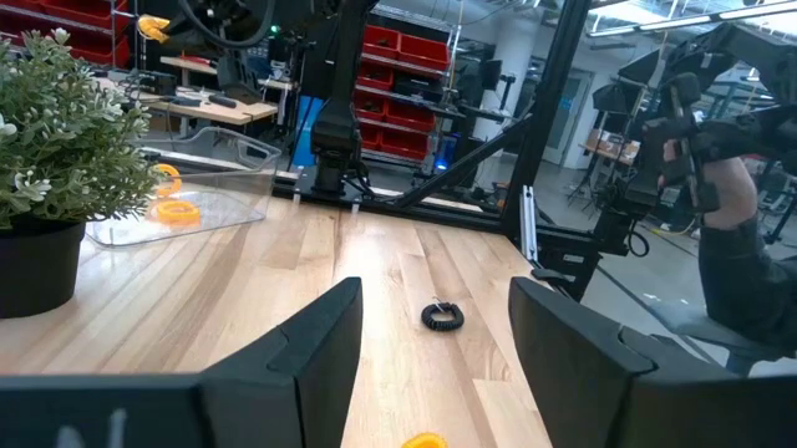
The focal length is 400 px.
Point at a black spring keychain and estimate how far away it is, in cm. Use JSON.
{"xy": [438, 325], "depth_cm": 44.6}
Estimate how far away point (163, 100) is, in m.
1.859
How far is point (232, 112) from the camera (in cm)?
194.4
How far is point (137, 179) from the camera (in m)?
0.329
